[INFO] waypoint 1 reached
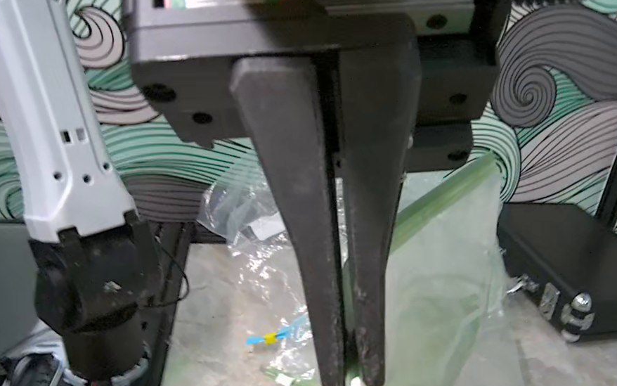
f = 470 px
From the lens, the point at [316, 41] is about 0.12 meters away.
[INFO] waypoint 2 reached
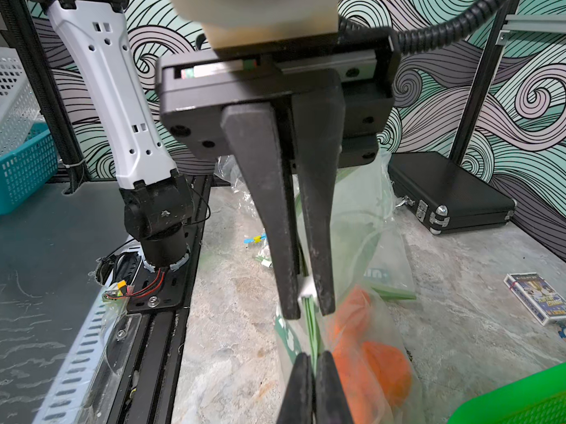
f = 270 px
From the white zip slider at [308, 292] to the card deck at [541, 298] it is 0.53 meters.
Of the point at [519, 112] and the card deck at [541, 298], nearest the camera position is the card deck at [541, 298].
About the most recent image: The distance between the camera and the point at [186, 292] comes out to 0.43 meters.
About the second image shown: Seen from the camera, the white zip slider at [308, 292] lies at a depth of 0.12 meters.
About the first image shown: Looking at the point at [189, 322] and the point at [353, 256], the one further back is the point at [189, 322].
